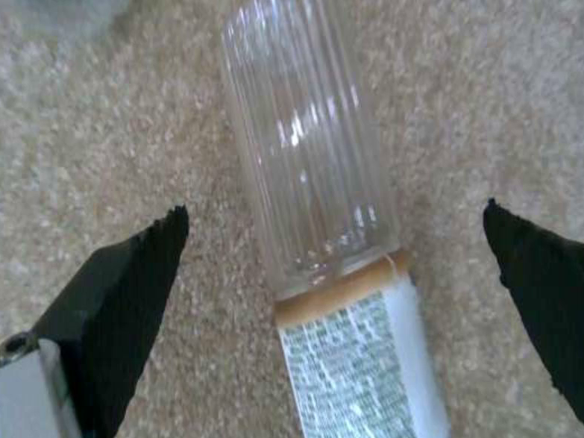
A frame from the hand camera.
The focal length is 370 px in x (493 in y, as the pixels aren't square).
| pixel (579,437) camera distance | 17.6 centimetres |
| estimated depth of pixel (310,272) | 12.6 centimetres |
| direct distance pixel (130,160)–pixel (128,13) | 4.8 centimetres |
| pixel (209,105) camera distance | 16.4 centimetres |
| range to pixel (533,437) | 17.4 centimetres |
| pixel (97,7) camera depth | 15.5 centimetres |
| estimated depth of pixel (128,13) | 16.1 centimetres |
